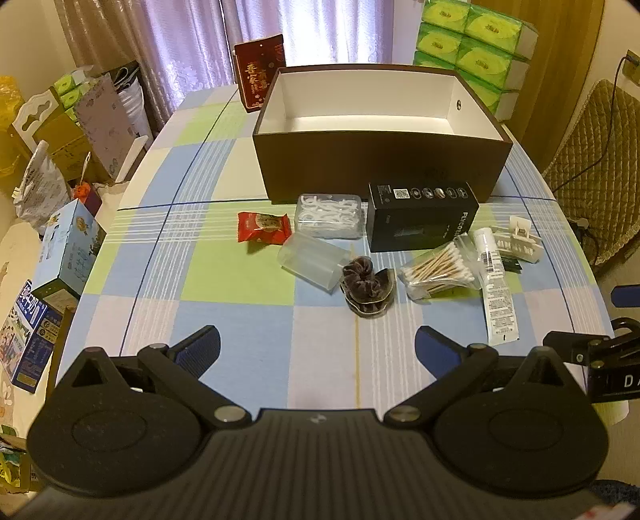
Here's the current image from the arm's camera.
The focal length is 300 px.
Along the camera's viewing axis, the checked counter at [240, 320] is 12.9 inches out.
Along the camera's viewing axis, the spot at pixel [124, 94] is 42.5 inches out.
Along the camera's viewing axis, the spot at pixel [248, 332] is 12.6 inches out.
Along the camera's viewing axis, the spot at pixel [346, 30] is 46.0 inches out.
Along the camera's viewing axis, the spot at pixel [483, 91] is 19.5 inches out.
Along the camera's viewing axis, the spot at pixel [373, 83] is 19.2 inches out.
